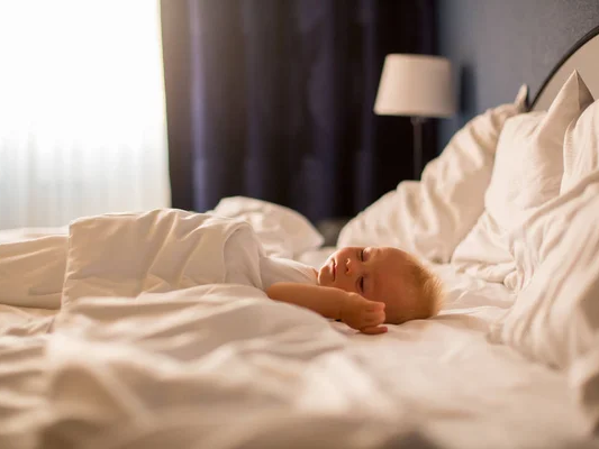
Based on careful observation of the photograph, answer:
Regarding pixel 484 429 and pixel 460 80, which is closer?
pixel 484 429

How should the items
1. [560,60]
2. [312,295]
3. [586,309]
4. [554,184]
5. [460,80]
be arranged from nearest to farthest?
[586,309] < [312,295] < [554,184] < [560,60] < [460,80]

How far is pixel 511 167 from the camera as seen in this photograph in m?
1.79

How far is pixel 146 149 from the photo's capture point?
3562 millimetres

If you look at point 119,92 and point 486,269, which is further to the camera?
point 119,92

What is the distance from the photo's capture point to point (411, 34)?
11.8ft

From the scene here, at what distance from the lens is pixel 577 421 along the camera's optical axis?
736 millimetres

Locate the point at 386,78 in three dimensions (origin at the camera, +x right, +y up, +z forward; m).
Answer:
(0.42, 0.71, 3.09)

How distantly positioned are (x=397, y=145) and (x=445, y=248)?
1.65 metres

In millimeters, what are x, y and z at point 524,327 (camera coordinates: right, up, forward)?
(356, -163, 1008)

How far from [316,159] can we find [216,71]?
29.1 inches

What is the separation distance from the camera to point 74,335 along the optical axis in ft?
3.04

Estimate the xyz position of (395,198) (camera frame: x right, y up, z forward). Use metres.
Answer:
(0.37, 0.10, 2.49)

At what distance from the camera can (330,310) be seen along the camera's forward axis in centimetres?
129

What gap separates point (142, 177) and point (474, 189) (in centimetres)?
206

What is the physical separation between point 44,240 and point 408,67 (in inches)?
81.1

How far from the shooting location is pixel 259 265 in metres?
1.41

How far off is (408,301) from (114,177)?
2.56 m

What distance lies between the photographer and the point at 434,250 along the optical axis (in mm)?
2128

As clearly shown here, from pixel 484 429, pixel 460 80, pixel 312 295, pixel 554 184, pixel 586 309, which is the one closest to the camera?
pixel 484 429

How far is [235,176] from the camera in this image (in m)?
3.57

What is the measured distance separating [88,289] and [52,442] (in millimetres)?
601

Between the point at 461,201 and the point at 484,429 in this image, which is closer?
the point at 484,429
